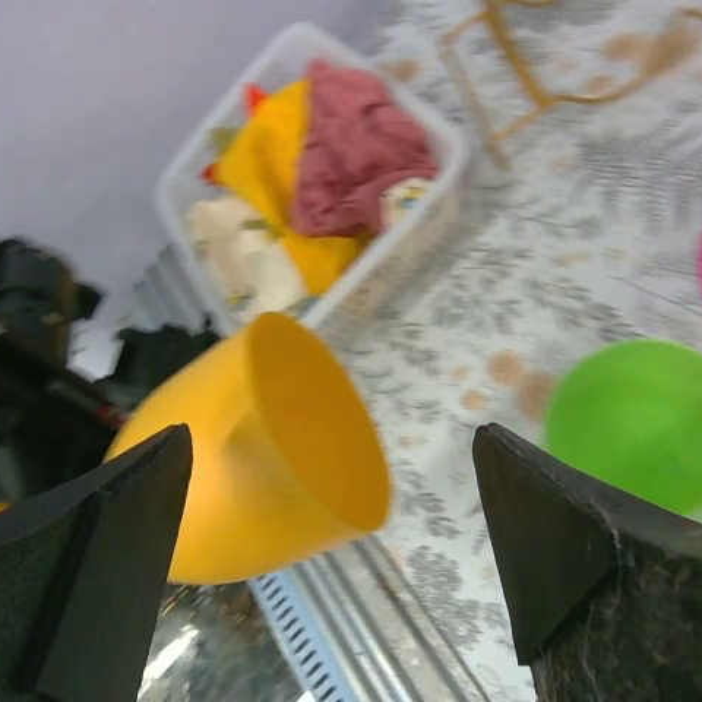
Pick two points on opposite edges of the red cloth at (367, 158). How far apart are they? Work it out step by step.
Real size ≈ 14.0 cm
Endpoints: (359, 231), (377, 77)
Apparent size = √((377 - 359)² + (231 - 77)²) = 155 px
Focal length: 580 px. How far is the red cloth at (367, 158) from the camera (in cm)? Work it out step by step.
Depth = focal length × real size / apparent size = 580 × 14.0 / 155 = 52.4 cm
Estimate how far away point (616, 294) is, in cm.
43.9
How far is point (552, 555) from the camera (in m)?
0.095
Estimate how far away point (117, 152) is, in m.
0.719
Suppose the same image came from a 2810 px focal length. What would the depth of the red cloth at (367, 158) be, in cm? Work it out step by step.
Depth = focal length × real size / apparent size = 2810 × 14.0 / 155 = 253.8 cm
